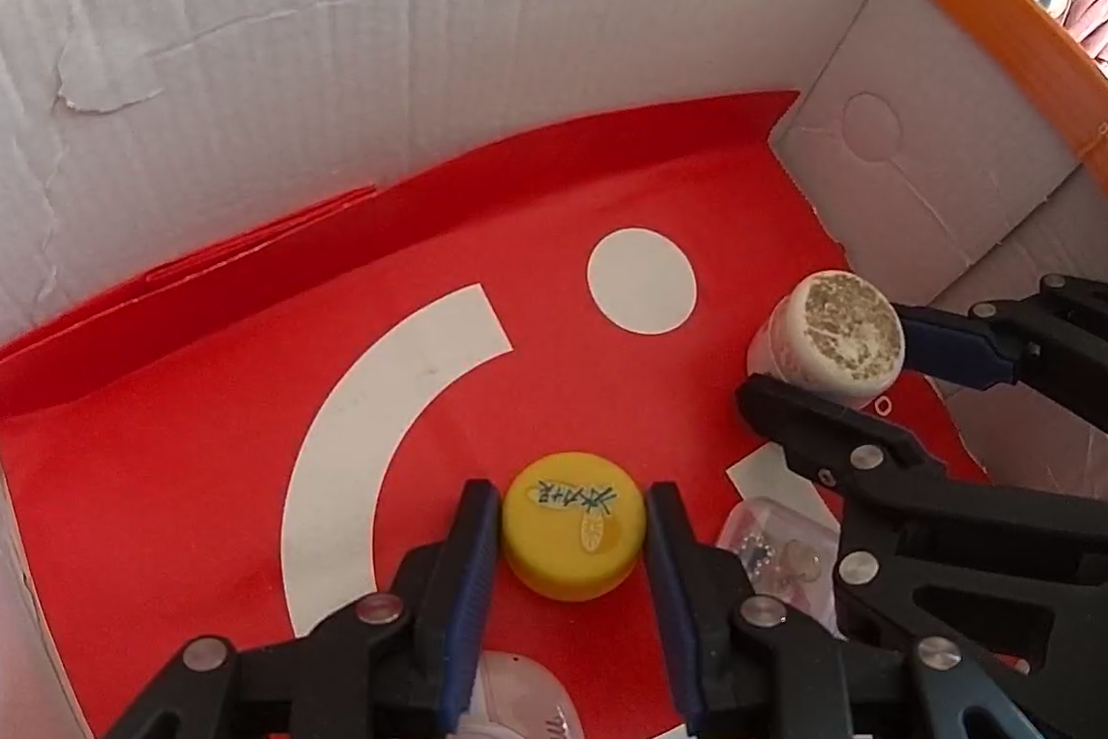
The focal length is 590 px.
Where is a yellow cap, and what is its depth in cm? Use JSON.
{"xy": [571, 523], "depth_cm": 11.5}
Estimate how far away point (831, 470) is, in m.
0.12
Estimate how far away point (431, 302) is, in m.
0.14
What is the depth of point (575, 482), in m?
0.12
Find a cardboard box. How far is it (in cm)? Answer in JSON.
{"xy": [222, 34], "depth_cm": 7.5}
